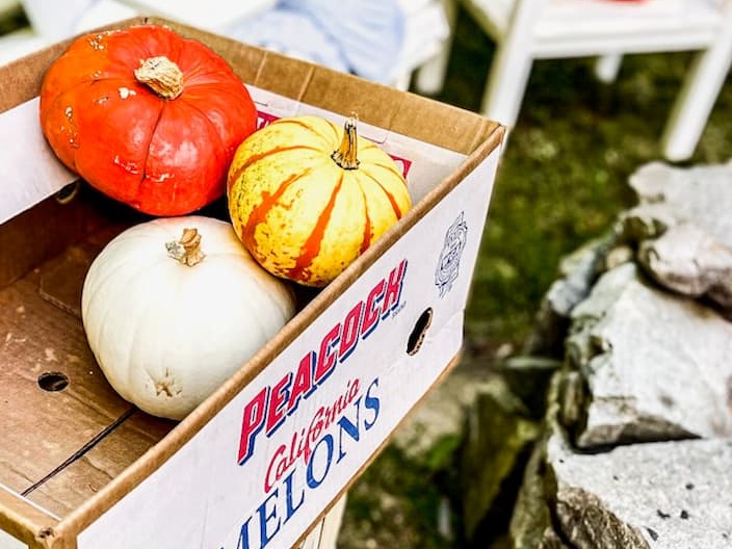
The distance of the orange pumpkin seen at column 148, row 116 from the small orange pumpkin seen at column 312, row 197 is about 0.16m.
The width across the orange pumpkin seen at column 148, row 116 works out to 0.17m.
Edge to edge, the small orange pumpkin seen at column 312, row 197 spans 0.13m.
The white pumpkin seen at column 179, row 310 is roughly 0.14m across.
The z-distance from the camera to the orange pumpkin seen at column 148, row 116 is 1.35m.
